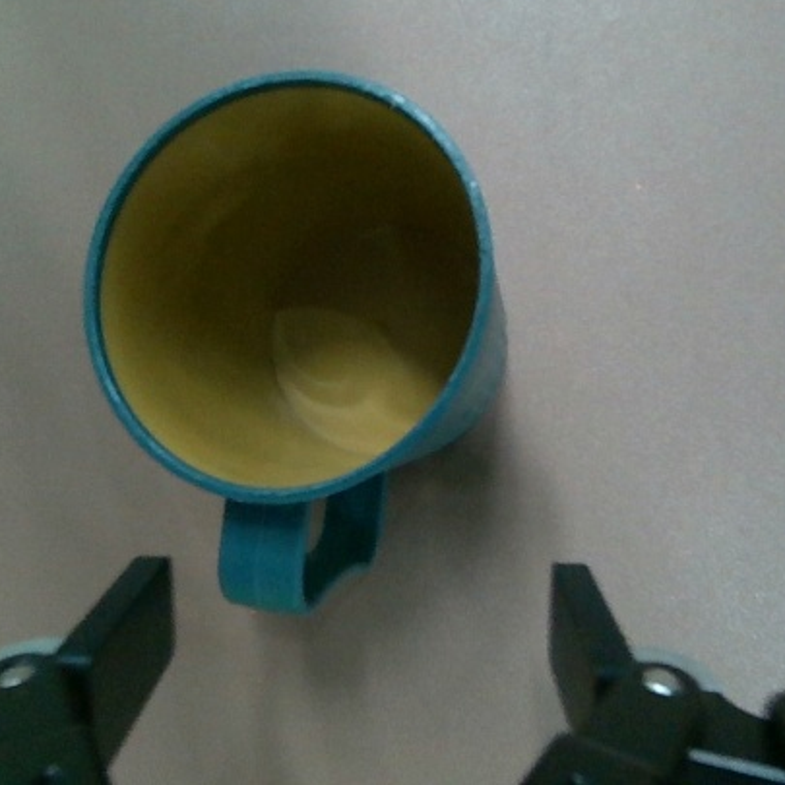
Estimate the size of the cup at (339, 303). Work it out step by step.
True size: about 7.8 cm
Edges: (128, 430), (487, 215)
Apparent size = sqrt((487 - 128)^2 + (430 - 215)^2) = 418 px
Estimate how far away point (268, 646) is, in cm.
22.7
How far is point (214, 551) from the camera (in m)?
0.23
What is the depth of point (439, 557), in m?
0.22
